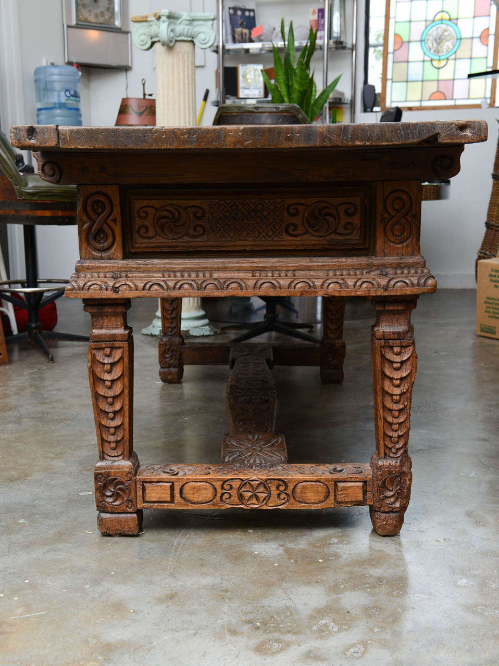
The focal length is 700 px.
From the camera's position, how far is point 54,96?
5.15 meters

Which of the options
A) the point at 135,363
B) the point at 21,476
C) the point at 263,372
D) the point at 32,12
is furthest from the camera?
the point at 32,12

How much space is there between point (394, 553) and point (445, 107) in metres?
5.03

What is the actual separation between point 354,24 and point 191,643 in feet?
17.7

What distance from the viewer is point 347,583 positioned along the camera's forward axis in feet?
4.75

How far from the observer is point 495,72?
440 cm

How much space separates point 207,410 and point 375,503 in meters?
1.15

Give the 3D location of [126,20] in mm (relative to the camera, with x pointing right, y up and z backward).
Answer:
(-1025, 2619, -5816)

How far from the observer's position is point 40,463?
2154 mm

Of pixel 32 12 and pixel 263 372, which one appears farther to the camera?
pixel 32 12

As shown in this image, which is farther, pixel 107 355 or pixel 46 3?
pixel 46 3

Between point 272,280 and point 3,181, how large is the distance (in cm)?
220

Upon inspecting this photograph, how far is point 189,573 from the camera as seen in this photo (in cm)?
149

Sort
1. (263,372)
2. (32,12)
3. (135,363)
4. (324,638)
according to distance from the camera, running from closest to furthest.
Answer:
1. (324,638)
2. (263,372)
3. (135,363)
4. (32,12)

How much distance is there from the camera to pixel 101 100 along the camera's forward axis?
604 centimetres

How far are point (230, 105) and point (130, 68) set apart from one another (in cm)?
453

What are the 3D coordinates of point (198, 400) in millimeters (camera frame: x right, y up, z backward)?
(-210, -276, -2850)

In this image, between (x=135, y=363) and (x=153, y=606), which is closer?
(x=153, y=606)

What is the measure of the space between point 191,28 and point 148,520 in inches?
119

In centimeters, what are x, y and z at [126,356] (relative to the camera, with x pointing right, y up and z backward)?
(-29, -5, -163)

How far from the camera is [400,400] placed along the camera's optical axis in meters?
1.62

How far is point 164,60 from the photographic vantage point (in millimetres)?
3973

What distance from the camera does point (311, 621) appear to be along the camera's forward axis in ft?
4.29
